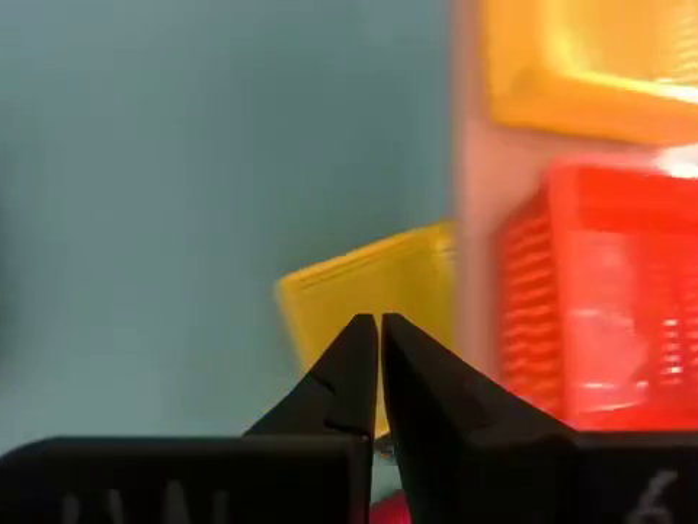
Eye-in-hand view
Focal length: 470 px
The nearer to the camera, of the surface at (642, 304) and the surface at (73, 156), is the surface at (642, 304).
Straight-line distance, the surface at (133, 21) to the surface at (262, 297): 22.9 cm.
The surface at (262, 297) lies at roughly 34.3 cm from the camera.
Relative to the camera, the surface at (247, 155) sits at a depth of 35.7 cm.
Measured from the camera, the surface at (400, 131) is 39.7 cm away.
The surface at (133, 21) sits 35.0 cm from the camera.
